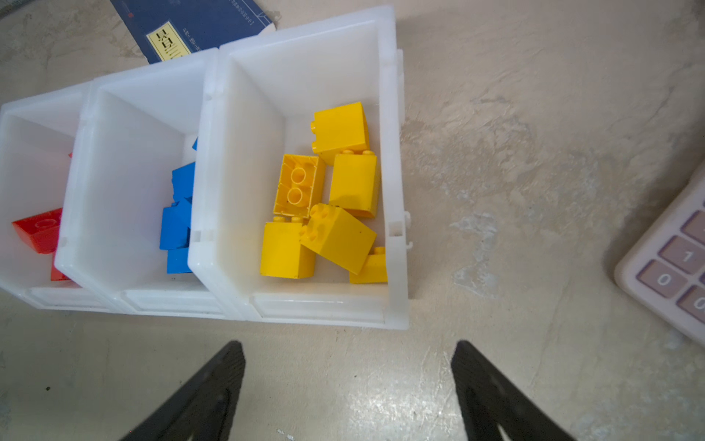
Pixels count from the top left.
(1) To crop this photo so the blue lego seen at (177, 258) stays in but the yellow block seen at (336, 236) is cut off, which side should I trim from, right or left?
Options: left | right
Solution: right
(2) Counting objects from the left edge of the photo, would the blue lego seen at (177, 258) be counted before the yellow brick seen at (356, 169)?
Options: no | yes
Solution: yes
(3) From the camera's viewpoint, should the yellow brick seen at (356, 169) be moved right or left to close the sideways gap to the blue book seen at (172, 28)?
Options: left | right
Solution: left
(4) Zoomed in at the top of this image and scrolling down, which of the blue lego seen at (177, 258) or the yellow brick seen at (356, 169) comes into view first?
Options: the yellow brick | the blue lego
Solution: the yellow brick
(5) To crop this photo so the blue book stays in but the yellow block seen at (336, 236) is cut off, which side should I trim from, right or left?
Options: right | left
Solution: right
(6) If the gripper traveled in a straight line from the camera to each object, which trip would be longer, the yellow brick seen at (356, 169) or the blue book?
Options: the yellow brick | the blue book
Solution: the blue book
